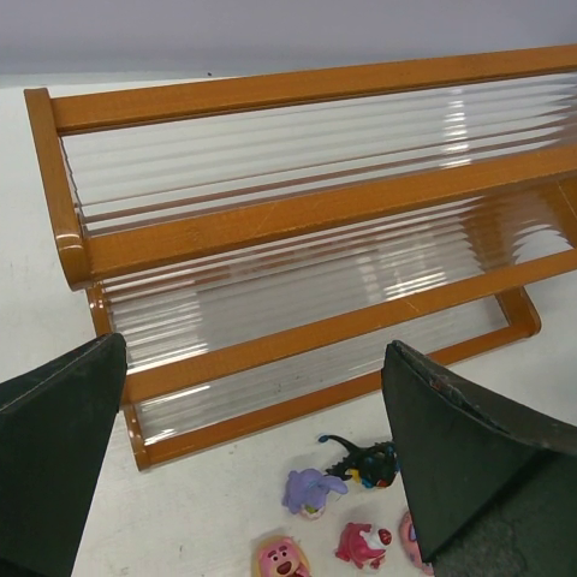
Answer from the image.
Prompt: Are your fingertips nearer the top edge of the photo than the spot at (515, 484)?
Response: yes

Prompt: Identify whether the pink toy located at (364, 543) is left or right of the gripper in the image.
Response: right

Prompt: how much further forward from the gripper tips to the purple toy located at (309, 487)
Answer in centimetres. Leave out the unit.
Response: 5.5

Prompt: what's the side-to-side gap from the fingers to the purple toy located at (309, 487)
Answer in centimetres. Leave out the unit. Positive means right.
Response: 4.2

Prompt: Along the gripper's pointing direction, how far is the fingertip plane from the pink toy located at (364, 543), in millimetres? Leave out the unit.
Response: 14

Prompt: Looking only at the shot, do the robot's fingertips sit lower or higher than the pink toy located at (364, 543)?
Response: higher

